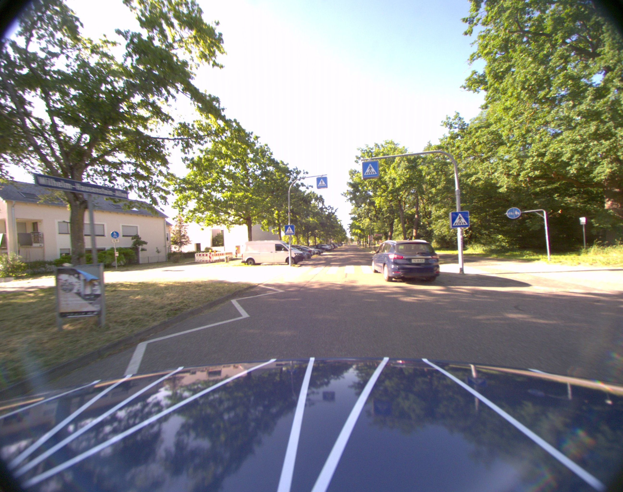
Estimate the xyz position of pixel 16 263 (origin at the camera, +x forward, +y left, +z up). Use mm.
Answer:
(18988, 25724, -1325)

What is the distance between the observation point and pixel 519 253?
1792 centimetres

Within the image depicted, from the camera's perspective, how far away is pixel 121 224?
1113 inches

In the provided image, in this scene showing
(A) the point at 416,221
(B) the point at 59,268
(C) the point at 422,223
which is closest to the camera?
(B) the point at 59,268

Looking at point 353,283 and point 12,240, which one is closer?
point 353,283

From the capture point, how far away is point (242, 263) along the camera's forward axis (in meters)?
20.5

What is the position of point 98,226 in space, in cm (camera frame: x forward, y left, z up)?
(2618, 2561, 256)

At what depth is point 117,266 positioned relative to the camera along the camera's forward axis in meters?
25.6

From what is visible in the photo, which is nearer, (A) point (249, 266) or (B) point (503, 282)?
(B) point (503, 282)

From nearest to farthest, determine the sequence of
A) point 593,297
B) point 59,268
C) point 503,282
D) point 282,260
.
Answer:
1. point 593,297
2. point 503,282
3. point 282,260
4. point 59,268

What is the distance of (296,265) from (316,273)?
5.28 metres

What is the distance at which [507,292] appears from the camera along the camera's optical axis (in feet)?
23.5

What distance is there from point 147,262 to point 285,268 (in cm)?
2614

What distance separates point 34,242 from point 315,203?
53.4 m

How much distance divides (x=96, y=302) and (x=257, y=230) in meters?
50.0

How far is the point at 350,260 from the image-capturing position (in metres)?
20.8

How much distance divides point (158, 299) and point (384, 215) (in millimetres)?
33165

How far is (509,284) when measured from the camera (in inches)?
325

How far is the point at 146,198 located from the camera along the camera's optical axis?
322 inches

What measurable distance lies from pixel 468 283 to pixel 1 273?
3467 centimetres

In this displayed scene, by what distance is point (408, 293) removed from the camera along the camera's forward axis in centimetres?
695

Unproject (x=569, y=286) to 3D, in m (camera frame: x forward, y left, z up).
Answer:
(7.39, -8.69, -1.30)
